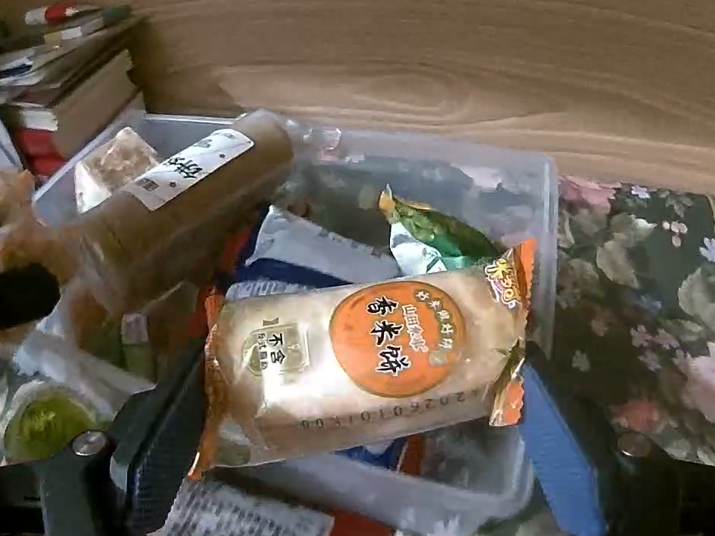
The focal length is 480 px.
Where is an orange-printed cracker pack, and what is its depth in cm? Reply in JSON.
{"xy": [335, 368], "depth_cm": 10.9}
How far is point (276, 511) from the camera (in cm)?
14.6
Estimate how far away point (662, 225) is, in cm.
25.3
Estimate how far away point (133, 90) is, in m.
0.34
